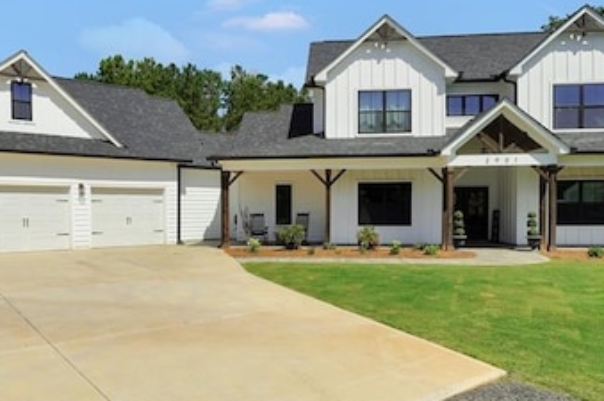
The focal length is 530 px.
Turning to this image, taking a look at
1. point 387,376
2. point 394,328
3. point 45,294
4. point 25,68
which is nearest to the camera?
point 387,376

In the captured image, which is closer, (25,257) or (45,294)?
(45,294)

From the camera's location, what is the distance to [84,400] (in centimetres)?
458

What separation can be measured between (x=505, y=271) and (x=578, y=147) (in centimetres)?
687

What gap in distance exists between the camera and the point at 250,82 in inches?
2043

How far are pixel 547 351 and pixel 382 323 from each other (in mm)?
2195

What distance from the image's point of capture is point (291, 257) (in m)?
15.9

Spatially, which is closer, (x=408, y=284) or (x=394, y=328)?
(x=394, y=328)

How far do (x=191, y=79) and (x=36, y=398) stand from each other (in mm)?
47627

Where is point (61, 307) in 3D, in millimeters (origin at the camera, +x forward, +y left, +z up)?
(8430, 3941, -1748)

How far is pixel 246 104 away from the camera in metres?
50.7

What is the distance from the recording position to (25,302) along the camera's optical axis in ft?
28.9

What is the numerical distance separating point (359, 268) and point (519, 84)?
9802 mm

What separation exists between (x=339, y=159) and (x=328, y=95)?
2.98 metres

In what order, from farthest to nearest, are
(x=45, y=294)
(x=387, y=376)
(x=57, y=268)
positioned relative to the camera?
(x=57, y=268), (x=45, y=294), (x=387, y=376)

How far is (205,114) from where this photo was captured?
5003cm

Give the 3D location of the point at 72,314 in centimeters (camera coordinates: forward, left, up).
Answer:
(792, 354, -175)

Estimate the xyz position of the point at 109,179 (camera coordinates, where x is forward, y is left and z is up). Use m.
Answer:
(18.58, 6.85, 0.75)

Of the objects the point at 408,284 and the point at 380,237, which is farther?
the point at 380,237

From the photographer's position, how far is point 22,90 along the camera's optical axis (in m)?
17.5

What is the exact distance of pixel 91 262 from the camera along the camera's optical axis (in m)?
14.0

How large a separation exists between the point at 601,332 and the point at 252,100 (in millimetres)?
45755

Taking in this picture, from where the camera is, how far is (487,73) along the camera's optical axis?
19.7 meters
